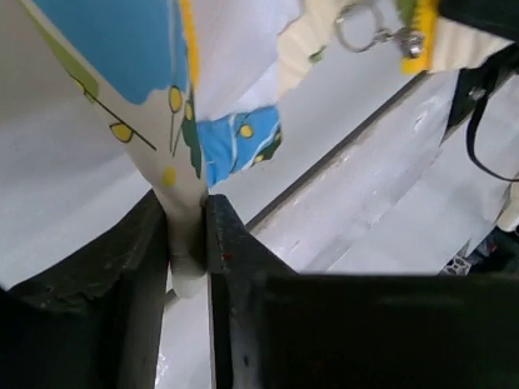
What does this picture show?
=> A close-up view of dark gripper jaws holding blue, cream and yellow patterned cloth over a whitish surface, with a metal ring and another dark tool at the upper right.
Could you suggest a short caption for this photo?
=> A dark gripper pinches a piece of colourful patterned fabric above a pale surface.
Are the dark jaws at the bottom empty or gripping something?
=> Gripping patterned fabric
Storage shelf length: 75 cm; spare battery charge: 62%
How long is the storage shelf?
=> The storage shelf is 75 cm long.
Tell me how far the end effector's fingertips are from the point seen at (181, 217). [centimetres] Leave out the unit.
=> 1.9
